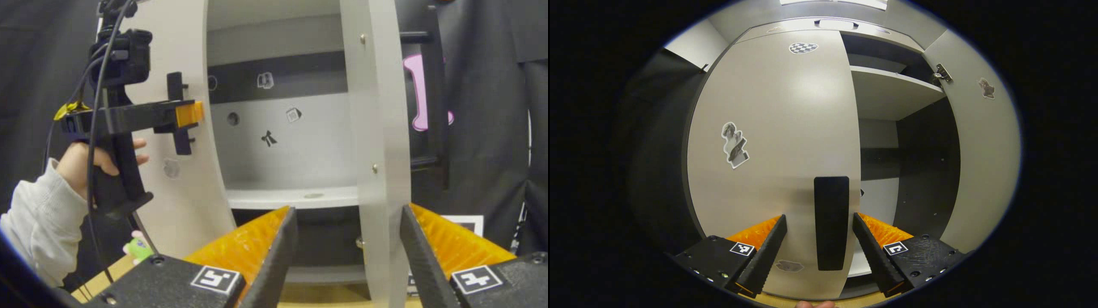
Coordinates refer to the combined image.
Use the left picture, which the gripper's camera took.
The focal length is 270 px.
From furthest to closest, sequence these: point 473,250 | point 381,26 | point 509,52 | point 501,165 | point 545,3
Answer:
point 501,165, point 509,52, point 545,3, point 381,26, point 473,250

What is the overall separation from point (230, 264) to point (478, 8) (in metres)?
1.04

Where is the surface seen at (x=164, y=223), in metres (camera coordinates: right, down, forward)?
(-0.231, 0.166, 0.482)

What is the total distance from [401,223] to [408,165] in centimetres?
3.9

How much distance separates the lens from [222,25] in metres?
0.57

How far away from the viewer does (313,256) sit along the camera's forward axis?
527 mm

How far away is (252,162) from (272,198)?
0.29 m

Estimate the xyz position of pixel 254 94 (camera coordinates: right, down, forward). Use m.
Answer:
(-0.054, -0.170, 0.652)

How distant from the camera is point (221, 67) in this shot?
65.2 cm

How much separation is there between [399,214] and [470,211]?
95.1 centimetres

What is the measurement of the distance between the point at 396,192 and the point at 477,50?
87.2 cm

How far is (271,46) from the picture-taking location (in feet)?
1.95

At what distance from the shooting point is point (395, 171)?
4.67 inches

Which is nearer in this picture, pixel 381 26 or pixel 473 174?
pixel 381 26

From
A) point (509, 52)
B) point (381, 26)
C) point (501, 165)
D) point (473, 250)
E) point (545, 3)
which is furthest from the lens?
point (501, 165)

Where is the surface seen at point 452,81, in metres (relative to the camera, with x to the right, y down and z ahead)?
(0.575, -0.253, 0.665)

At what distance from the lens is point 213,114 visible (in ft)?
2.30

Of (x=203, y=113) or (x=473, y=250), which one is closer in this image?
(x=473, y=250)

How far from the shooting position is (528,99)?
0.56 metres

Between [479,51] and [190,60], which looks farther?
[479,51]

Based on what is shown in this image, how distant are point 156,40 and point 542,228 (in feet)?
4.60

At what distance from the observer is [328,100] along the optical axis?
606mm

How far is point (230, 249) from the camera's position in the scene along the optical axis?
11.3 centimetres
